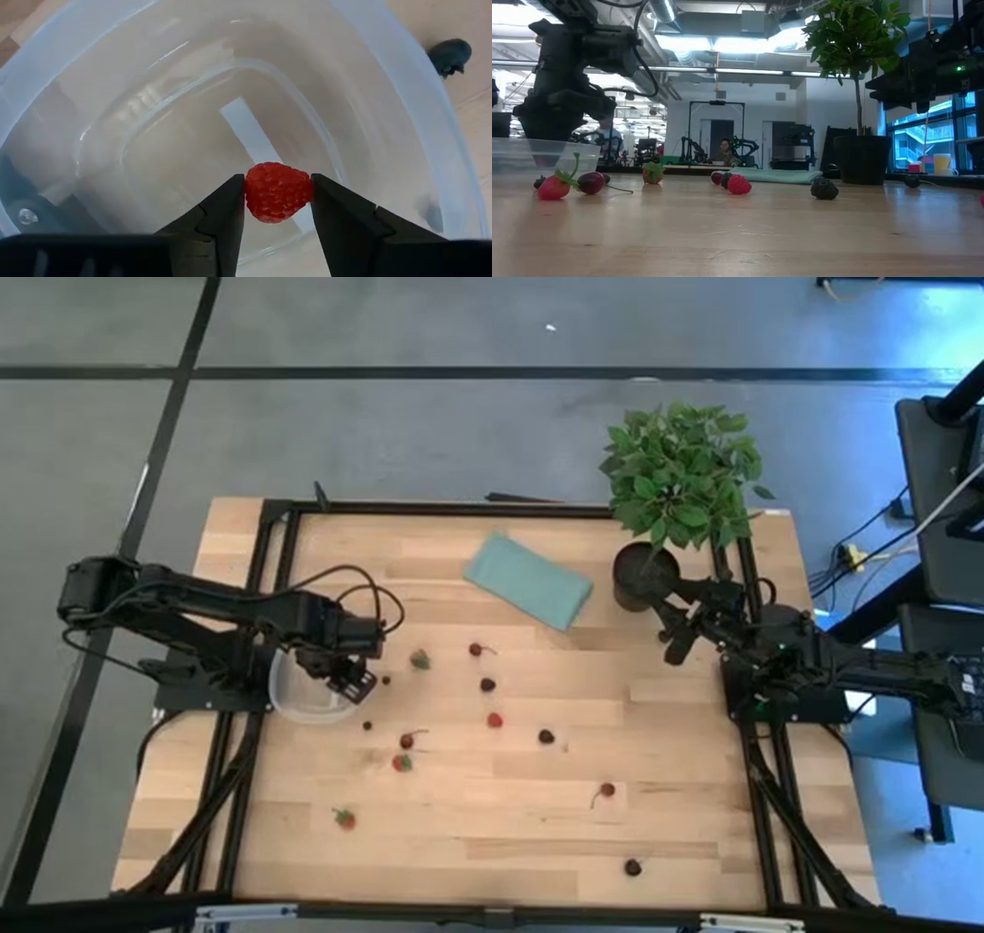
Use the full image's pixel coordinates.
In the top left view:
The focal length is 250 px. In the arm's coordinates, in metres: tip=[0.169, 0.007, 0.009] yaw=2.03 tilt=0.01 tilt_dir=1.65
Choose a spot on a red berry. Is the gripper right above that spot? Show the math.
Red berry: pixel (278, 191)
Where the gripper would land: (271, 184)
Error right in the image ~ 0.001 m
Error up in the image ~ 0.004 m
Image right, in the arm's axes = (cos(yaw), sin(yaw)) = (cos(2.03), sin(2.03)) = (-0.443, 0.896)
Image up, in the arm's axes = (-sin(yaw), cos(yaw)) = (-0.896, -0.443)
Move = error right * image right + error up * image up = 0.001 * (-0.443, 0.896) + 0.004 * (-0.896, -0.443) = (-0.004, -0.001) m
New position = tip + move = (0.169, 0.007) + (-0.004, -0.001) = (0.165, 0.006) m
Length of the move = sqrt((-0.004)**2 + (-0.001)**2) = 0.004 m
Lined up (within 0.02 m)? 0.004 < 0.02, so yes
